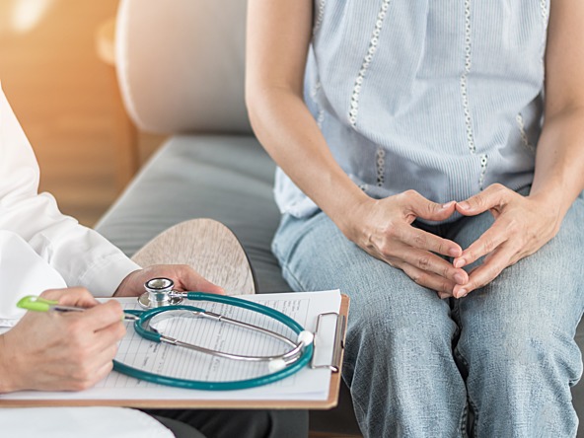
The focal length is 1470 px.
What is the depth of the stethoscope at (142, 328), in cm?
145.5
